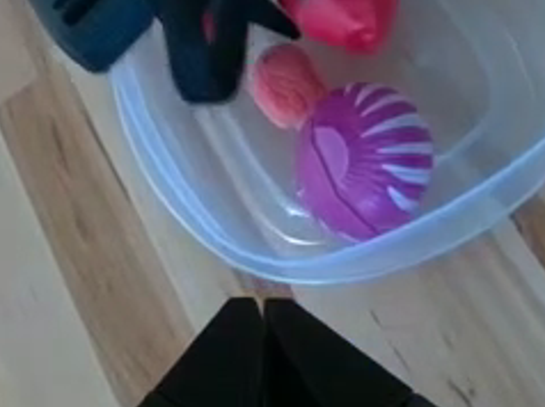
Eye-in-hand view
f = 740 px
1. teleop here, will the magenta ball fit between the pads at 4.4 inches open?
Yes
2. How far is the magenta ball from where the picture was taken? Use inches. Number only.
10.3
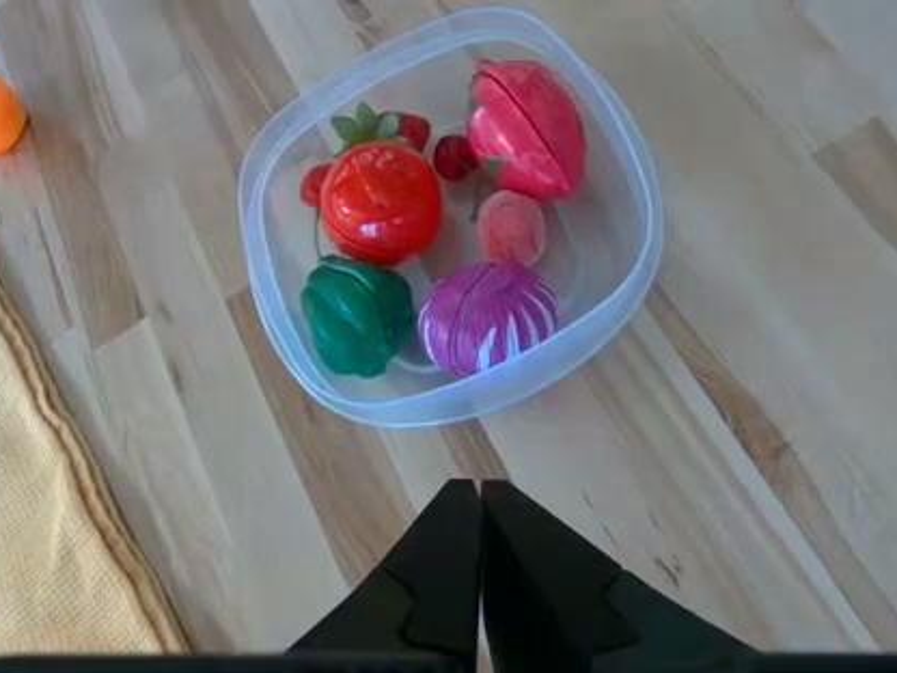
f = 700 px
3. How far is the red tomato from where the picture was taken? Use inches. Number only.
11.2
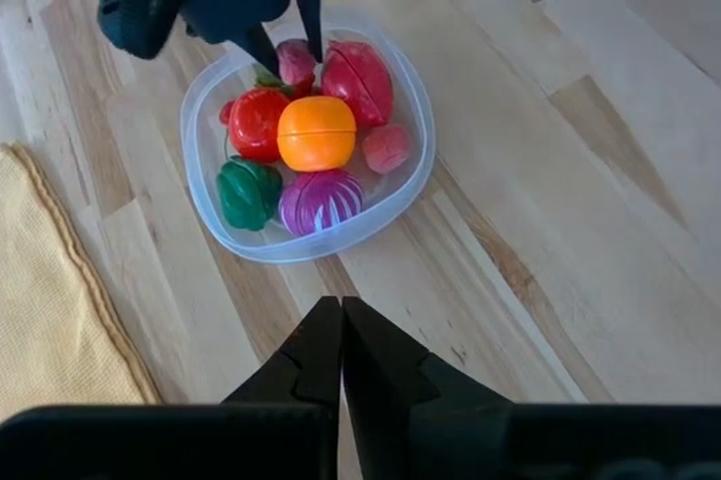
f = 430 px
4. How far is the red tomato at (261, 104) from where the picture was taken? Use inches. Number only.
11.6
